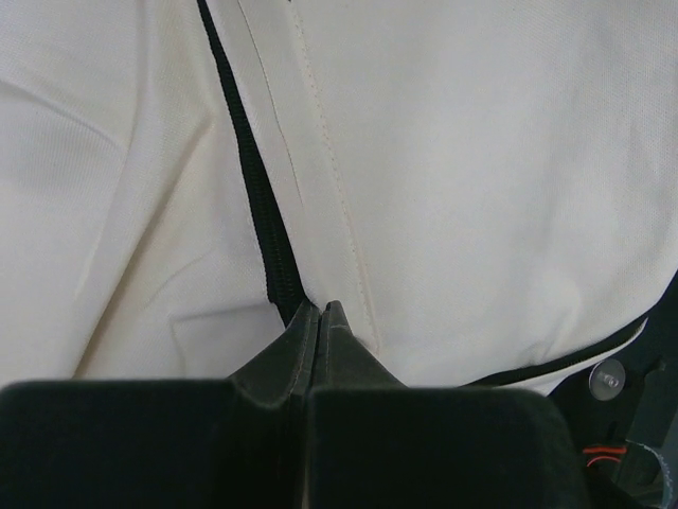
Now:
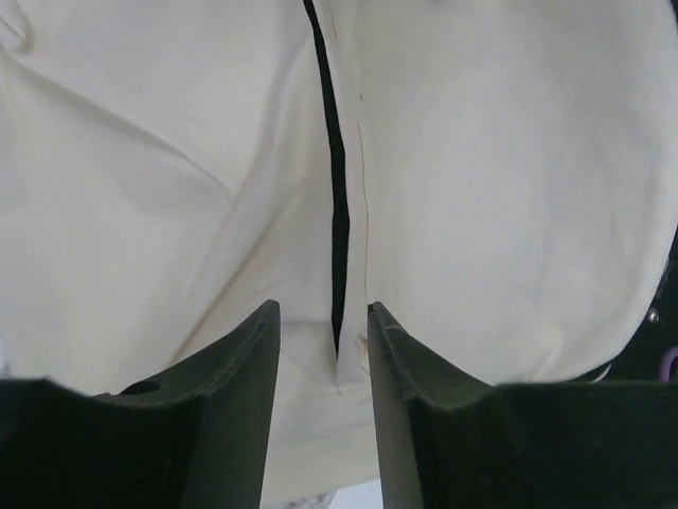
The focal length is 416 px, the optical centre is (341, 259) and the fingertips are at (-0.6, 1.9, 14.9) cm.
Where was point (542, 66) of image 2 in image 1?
out of view
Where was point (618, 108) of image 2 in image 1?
out of view
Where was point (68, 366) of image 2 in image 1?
out of view
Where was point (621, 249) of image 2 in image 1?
[646, 168]
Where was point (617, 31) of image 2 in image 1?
out of view
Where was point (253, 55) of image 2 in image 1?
out of view
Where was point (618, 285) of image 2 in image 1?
[647, 217]
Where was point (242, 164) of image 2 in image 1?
[126, 103]
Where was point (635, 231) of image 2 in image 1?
[663, 144]
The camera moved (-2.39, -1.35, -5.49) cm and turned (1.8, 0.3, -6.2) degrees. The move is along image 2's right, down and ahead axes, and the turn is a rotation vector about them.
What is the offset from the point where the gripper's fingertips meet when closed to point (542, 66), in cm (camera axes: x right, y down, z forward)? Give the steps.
Match in image 1: out of view, so can't triangulate
Depth ~ 23.1 cm
Right of the camera ~ 11.3 cm
Down from the camera ~ -10.9 cm
Offset = (right, down, depth) - fingertips = (11.3, -10.9, 23.1) - (-0.6, 1.9, 14.9) = (11.9, -12.8, 8.2) cm
Is that point where the fingertips would close? no
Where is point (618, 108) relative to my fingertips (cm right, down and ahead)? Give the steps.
Match in image 1: out of view, so can't triangulate
Depth ~ 22.6 cm
Right of the camera ~ 15.2 cm
Down from the camera ~ -8.3 cm
Offset = (right, down, depth) - fingertips = (15.2, -8.3, 22.6) - (-0.6, 1.9, 14.9) = (15.8, -10.2, 7.7) cm
Is that point where the fingertips would close? no
